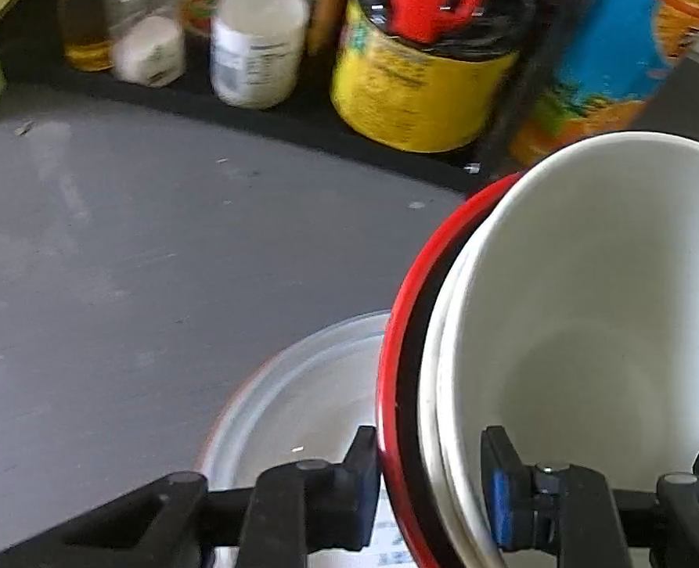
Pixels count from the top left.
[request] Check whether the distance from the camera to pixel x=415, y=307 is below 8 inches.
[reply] Yes
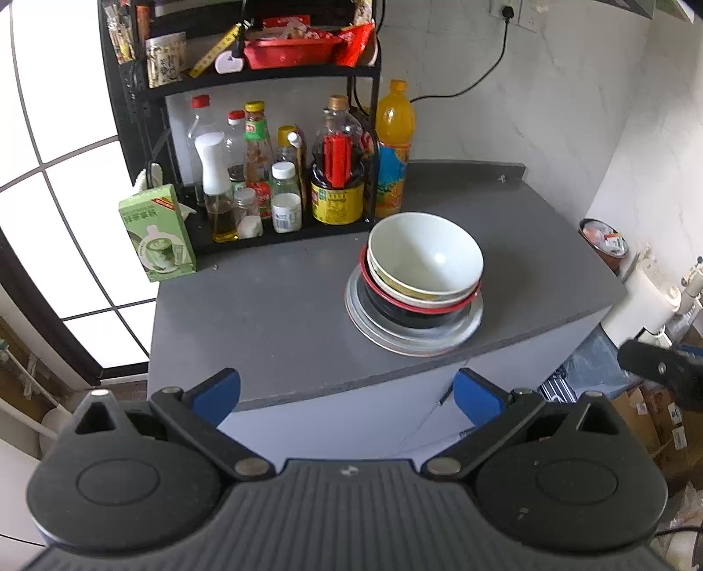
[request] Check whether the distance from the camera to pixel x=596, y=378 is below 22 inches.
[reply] No
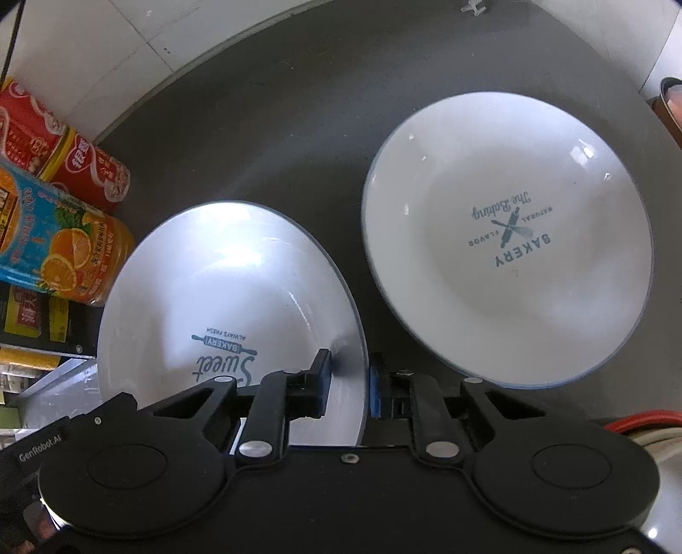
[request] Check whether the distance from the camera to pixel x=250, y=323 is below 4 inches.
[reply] No
